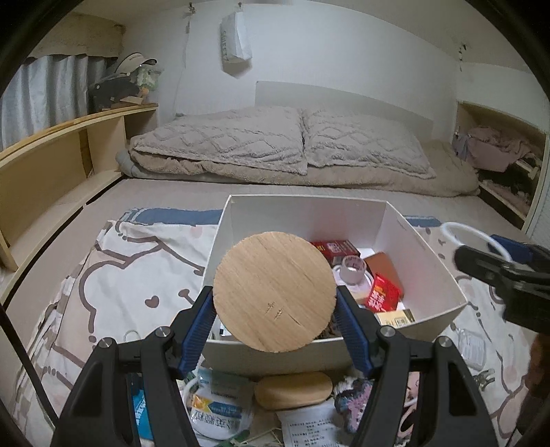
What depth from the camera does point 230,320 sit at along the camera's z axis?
0.313 ft

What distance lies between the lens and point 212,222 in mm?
461

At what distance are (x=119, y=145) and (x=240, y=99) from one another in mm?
641

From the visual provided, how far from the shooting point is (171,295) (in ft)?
1.005

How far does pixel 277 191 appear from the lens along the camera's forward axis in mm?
699

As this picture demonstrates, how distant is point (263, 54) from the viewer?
2.544 ft

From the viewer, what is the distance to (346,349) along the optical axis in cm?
16.2

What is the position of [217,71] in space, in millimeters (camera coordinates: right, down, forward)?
(-289, -848, 816)

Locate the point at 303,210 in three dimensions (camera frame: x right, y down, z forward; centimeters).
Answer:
(5.4, -4.4, 37.2)

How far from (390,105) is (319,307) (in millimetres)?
1320

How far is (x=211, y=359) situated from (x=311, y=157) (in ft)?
2.444

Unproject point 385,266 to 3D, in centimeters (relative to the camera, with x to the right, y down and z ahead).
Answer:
(20.8, 5.8, 34.7)

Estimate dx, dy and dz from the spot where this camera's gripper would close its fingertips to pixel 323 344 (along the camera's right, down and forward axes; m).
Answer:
(0.041, 0.052, 0.018)

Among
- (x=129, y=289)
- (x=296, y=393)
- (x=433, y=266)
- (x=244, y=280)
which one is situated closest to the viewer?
(x=244, y=280)

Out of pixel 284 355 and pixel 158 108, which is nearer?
pixel 284 355

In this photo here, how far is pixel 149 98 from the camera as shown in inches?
30.26

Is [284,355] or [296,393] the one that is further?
[296,393]

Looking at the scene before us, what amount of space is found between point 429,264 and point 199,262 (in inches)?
15.20

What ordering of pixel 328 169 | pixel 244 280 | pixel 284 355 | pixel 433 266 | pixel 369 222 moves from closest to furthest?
pixel 244 280 → pixel 284 355 → pixel 433 266 → pixel 369 222 → pixel 328 169

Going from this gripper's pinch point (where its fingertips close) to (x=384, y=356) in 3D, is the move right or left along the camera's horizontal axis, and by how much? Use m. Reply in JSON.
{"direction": "right", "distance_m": 0.041}

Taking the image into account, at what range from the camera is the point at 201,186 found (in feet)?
2.303

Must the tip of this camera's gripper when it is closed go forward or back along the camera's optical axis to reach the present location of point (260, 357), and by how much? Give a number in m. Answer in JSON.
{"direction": "forward", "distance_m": 0.029}

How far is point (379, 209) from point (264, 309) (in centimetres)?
35.9

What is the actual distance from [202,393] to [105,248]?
13.68 inches

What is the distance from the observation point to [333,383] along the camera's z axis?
189 millimetres

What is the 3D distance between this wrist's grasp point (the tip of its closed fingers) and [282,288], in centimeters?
3.0

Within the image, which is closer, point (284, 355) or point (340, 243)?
point (284, 355)
